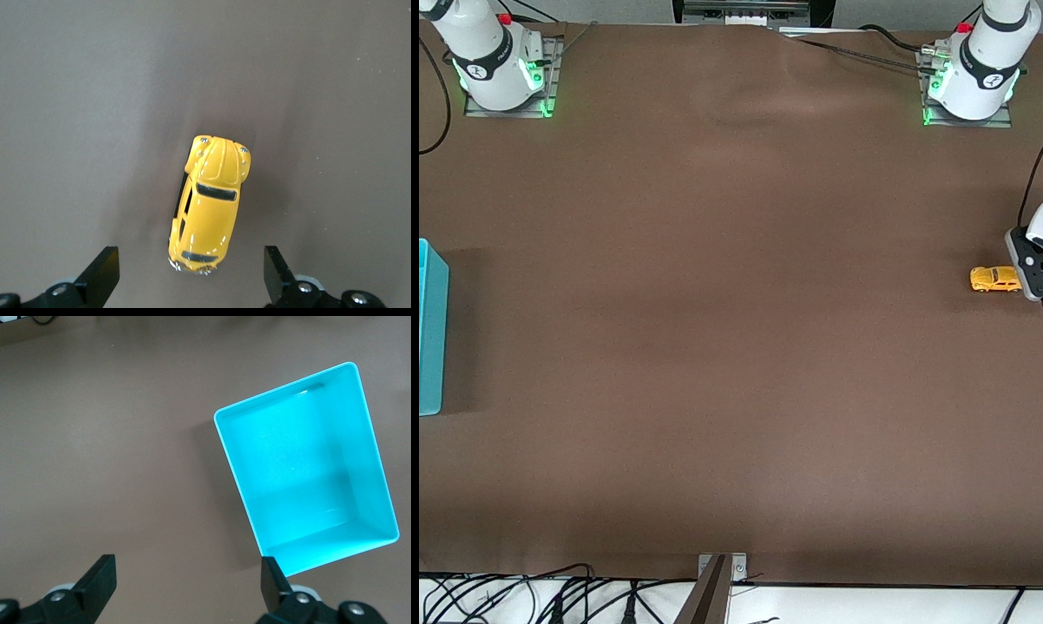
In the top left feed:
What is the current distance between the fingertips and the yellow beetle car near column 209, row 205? Roughly 3.2 cm.
